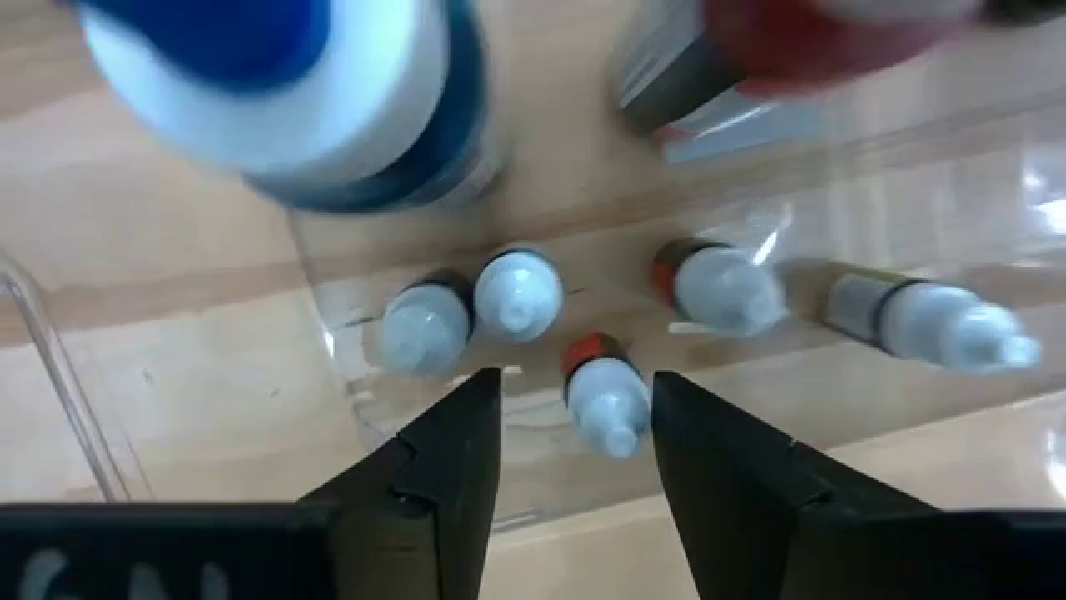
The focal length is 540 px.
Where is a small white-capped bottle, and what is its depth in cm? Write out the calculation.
Pixel: (427, 319)
Endpoints: (383, 322), (472, 322)
Size in pixels = 472 - 383 = 89 px
Actual size ≈ 1.8 cm
Depth = focal length · actual size / size in pixels = 540 · 1.8 / 89 = 10.9 cm
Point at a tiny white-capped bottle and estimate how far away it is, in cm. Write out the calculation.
Pixel: (923, 319)
Endpoints: (926, 360), (944, 285)
Size in pixels = √((944 - 926)² + (360 - 285)²) = 77 px
Actual size ≈ 1.6 cm
Depth = focal length · actual size / size in pixels = 540 · 1.6 / 77 = 11.2 cm
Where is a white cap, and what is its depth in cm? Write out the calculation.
Pixel: (520, 282)
Endpoints: (486, 328), (550, 265)
Size in pixels = √((550 - 486)² + (328 - 265)²) = 90 px
Actual size ≈ 1.8 cm
Depth = focal length · actual size / size in pixels = 540 · 1.8 / 90 = 10.8 cm
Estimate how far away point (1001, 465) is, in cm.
15.7
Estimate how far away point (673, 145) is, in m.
0.139
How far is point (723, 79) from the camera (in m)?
0.074
